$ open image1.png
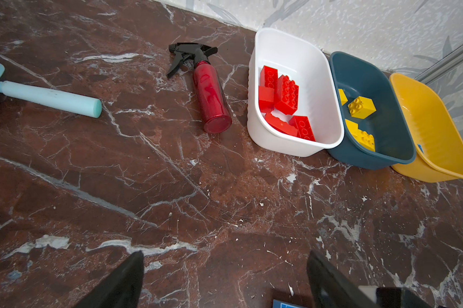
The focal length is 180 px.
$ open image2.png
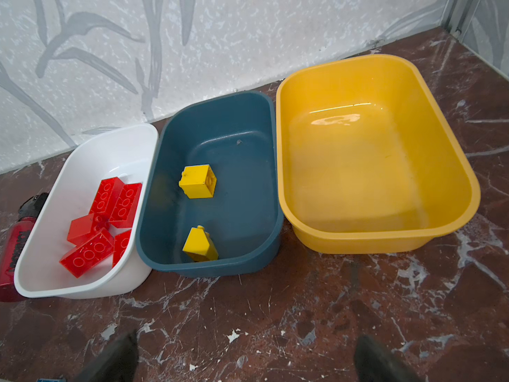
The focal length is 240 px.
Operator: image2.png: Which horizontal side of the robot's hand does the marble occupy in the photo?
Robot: right
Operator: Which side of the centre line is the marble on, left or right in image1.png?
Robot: left
